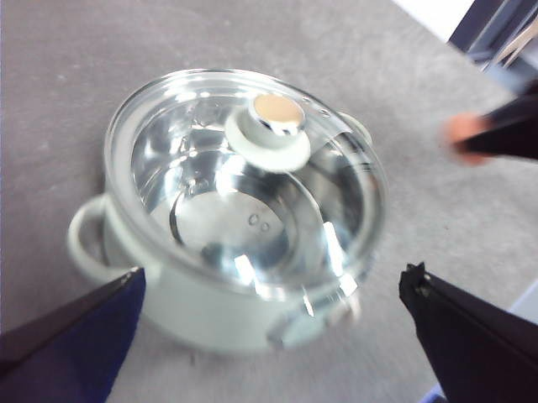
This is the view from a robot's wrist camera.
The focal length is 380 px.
Question: Is the closest approach of the TCP's axis to the lid within 3 cm? Format: JSON
Answer: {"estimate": false}

Question: Is the lid beyond where the jaws end up after a 60 cm advance along their pointing direction? Format: JSON
Answer: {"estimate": false}

